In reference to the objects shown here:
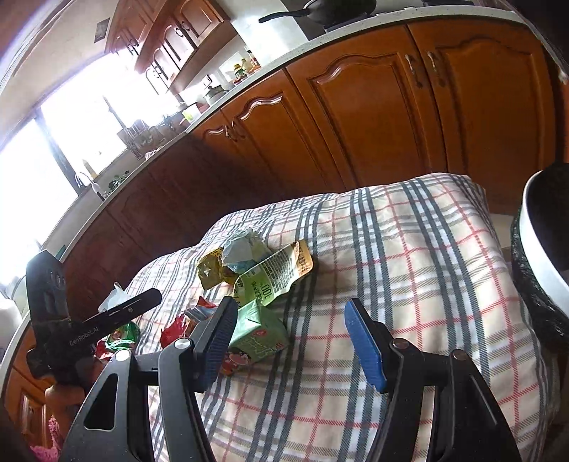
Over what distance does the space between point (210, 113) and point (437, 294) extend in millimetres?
1212

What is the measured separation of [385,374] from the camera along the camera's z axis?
63 mm

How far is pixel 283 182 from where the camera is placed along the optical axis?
3.627 ft

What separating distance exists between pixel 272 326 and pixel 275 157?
951 mm

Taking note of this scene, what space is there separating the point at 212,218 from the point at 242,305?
1.266 m

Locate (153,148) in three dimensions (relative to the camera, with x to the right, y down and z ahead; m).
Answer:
(-1.008, -0.704, 1.279)

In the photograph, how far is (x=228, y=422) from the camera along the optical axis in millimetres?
149

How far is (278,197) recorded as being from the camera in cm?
122.9

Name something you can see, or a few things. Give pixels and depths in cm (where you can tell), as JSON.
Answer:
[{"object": "green carton", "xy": [256, 332], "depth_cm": 16.8}, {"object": "trash bin", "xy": [541, 249]}]

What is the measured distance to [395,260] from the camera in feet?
0.637

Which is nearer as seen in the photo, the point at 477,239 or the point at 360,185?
the point at 477,239

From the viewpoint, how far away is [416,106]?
0.491 metres

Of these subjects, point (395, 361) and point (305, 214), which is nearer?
point (395, 361)

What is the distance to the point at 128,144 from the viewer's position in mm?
1163

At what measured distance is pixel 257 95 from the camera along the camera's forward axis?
2.461ft

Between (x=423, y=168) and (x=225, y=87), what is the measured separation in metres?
1.509

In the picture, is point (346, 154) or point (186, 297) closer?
point (186, 297)

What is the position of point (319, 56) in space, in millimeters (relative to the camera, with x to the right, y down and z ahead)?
(99, -604, 507)
